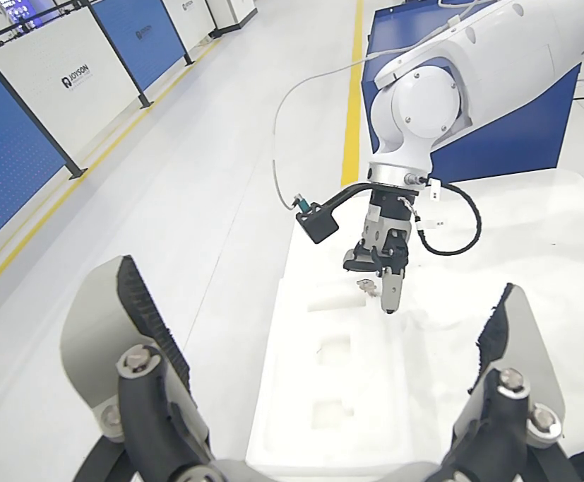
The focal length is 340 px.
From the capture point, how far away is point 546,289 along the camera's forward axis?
0.465m

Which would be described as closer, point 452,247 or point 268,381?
point 268,381

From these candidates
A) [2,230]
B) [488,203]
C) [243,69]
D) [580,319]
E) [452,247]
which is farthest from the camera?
[243,69]

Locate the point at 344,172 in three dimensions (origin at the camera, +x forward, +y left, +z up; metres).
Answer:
(1.998, -0.311, 0.402)

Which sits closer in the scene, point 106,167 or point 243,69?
point 106,167

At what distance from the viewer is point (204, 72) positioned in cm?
458.7

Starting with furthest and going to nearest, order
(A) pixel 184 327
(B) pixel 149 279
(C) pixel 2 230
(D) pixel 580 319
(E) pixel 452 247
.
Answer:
(C) pixel 2 230 → (B) pixel 149 279 → (A) pixel 184 327 → (E) pixel 452 247 → (D) pixel 580 319

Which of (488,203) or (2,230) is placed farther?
(2,230)

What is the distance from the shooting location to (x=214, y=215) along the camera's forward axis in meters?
2.060

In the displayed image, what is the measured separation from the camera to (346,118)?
2.485 meters

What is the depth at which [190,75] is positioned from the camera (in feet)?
15.411

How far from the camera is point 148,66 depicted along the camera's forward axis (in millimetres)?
4326

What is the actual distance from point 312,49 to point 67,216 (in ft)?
9.873

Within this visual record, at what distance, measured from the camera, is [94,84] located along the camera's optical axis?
3578 millimetres

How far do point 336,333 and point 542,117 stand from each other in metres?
0.598

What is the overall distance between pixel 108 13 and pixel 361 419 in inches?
187.96

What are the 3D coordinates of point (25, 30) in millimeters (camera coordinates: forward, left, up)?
(2987, 2228, 1764)

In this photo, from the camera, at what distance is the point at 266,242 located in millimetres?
1730

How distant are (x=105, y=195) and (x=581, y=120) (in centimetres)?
321.0

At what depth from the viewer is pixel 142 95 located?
4.174m

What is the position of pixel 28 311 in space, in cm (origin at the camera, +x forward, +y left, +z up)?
(192.9, 145.9, -38.8)

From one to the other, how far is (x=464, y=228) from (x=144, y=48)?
477.4 cm

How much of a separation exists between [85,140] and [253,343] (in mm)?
3086
